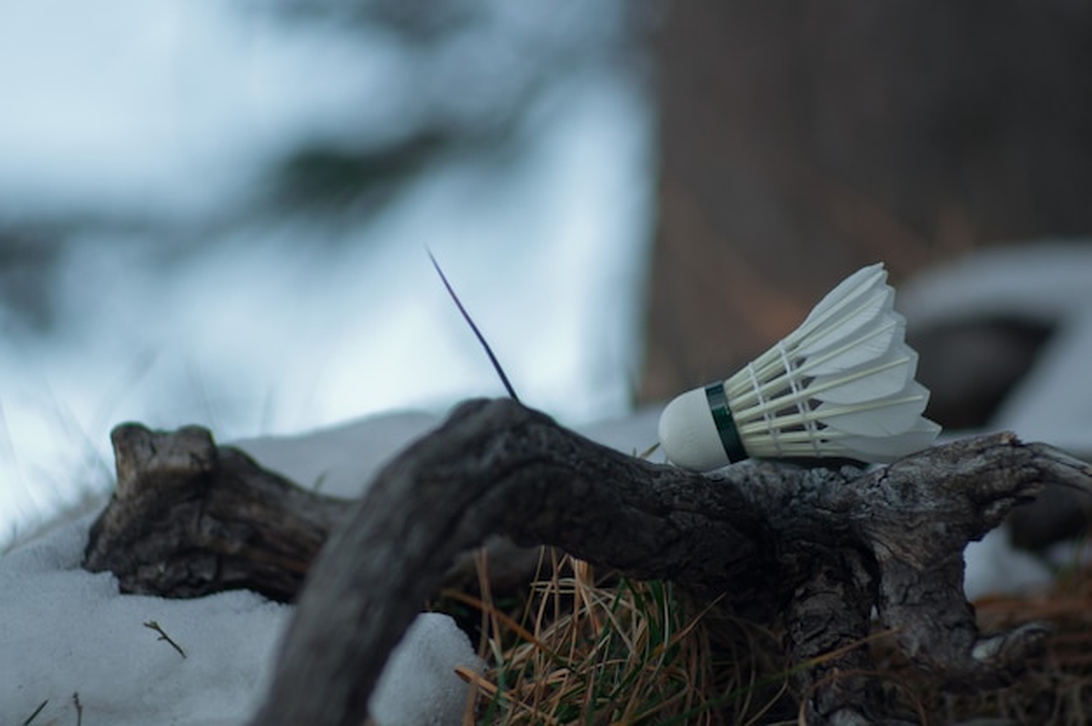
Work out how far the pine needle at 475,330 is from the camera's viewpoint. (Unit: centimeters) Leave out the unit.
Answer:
50
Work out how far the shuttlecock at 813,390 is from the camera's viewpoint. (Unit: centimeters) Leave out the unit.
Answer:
49
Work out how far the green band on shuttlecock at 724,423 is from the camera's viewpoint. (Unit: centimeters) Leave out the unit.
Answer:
51
